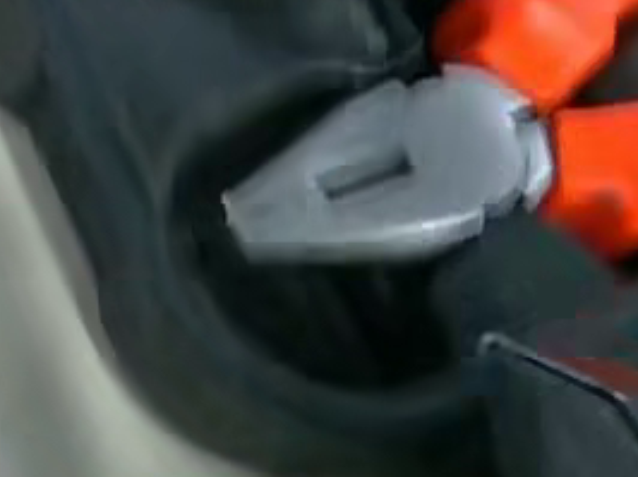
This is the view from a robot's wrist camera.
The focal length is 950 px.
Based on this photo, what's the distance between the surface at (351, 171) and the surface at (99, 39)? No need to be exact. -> 4 cm
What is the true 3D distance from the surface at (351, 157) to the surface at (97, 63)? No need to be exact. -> 3 cm
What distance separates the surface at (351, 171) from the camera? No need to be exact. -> 12 cm
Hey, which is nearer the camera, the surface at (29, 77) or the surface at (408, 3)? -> the surface at (29, 77)
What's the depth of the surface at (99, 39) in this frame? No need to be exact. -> 11 cm
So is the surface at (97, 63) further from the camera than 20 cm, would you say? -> no
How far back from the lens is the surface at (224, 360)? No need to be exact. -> 11 cm
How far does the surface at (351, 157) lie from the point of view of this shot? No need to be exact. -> 12 cm
